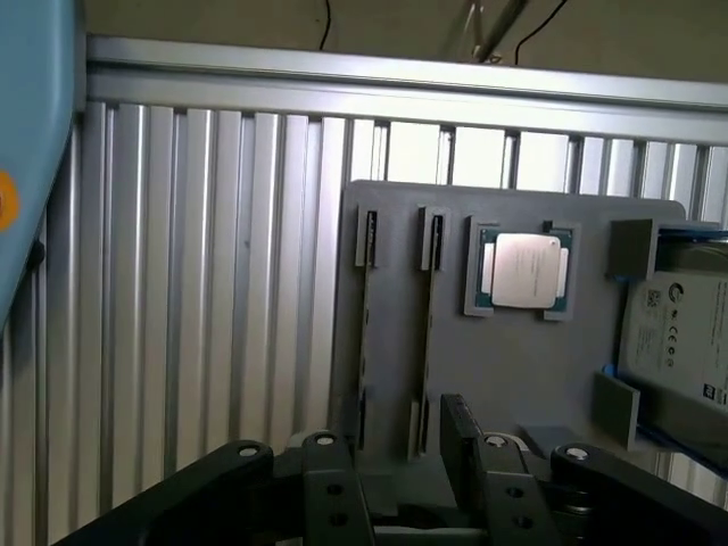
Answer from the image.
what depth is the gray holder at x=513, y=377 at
Depth: 0.274 m.
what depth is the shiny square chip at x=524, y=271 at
Depth: 0.255 m.
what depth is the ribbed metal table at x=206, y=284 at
Depth: 0.275 m.
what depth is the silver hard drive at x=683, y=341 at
Depth: 0.219 m.
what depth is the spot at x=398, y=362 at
Depth: 0.272 m.
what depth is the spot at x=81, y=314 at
Depth: 0.273 m.
